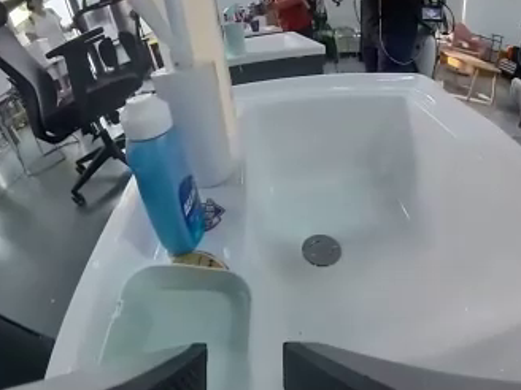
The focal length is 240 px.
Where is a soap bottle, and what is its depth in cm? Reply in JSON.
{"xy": [158, 159], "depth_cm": 12.6}
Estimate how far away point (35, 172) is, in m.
1.69
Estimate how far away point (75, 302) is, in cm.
12.9
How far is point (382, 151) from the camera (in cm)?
39.2
